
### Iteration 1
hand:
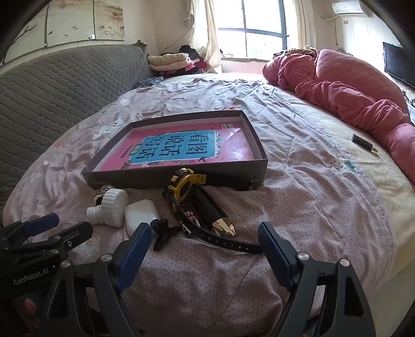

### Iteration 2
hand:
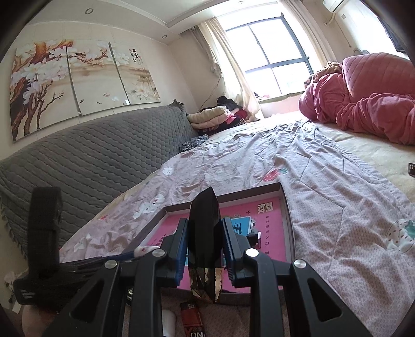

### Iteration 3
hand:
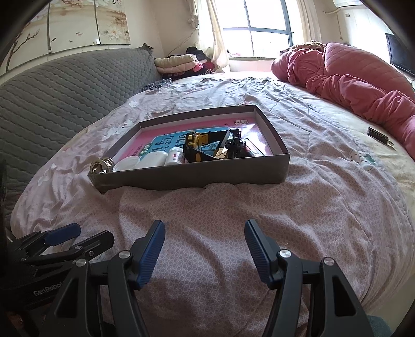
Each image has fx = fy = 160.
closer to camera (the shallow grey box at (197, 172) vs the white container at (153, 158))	the shallow grey box
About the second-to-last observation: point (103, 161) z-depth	0.84 m
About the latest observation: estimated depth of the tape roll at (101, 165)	0.22 m
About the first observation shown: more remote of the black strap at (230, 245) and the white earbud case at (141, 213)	the white earbud case
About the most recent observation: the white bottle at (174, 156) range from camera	0.21 m
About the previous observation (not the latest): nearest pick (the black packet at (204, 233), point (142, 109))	the black packet at (204, 233)
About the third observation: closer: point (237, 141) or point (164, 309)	point (164, 309)
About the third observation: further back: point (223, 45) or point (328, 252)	point (223, 45)
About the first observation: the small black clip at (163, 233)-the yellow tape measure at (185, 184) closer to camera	the small black clip
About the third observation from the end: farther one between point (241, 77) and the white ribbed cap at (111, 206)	point (241, 77)
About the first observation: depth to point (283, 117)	0.39 m
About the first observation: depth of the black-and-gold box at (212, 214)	0.17 m
